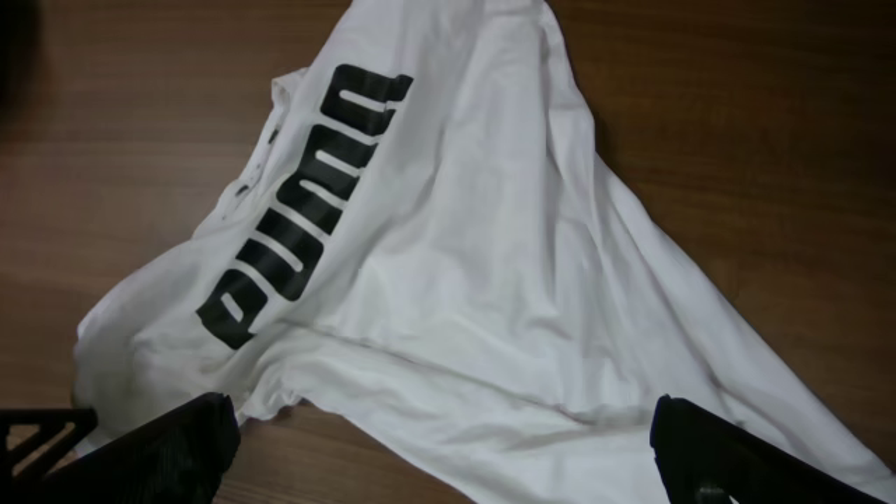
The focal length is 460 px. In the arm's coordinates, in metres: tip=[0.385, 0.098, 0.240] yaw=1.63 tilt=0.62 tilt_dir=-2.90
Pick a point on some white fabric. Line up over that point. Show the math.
White fabric: at (499, 321)
Going straight down, the gripper lands at: (488, 358)
Gap right in the image ≈ 0.009 m
Gap up in the image ≈ 0.027 m
Image right, in the arm's axes = (cos(yaw), sin(yaw)) = (cos(1.63), sin(1.63)) = (-0.059, 0.998)
Image up, in the arm's axes = (-sin(yaw), cos(yaw)) = (-0.998, -0.059)
Move = gap right * image right + gap up * image up = 0.009 * (-0.059, 0.998) + 0.027 * (-0.998, -0.059) = (-0.027, 0.007) m
Target = tip + move = (0.385, 0.098) + (-0.027, 0.007) = (0.358, 0.105) m
Distance to move = sqrt((-0.027)^2 + 0.007^2) = 0.028 m
Lined up to begin with (within 0.02 m)? 0.028 >= 0.02, so no
